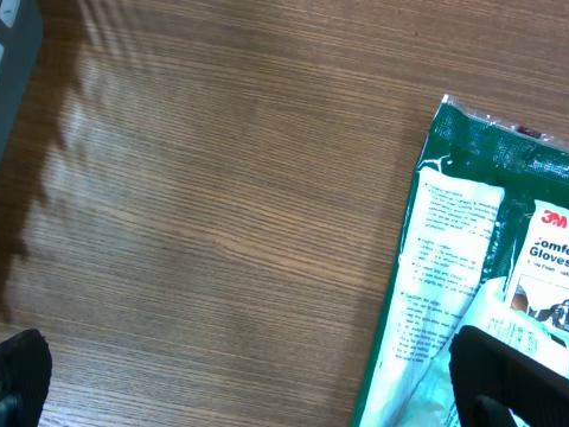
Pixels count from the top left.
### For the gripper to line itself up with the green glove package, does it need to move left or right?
right

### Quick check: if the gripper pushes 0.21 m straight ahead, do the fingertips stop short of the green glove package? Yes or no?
no

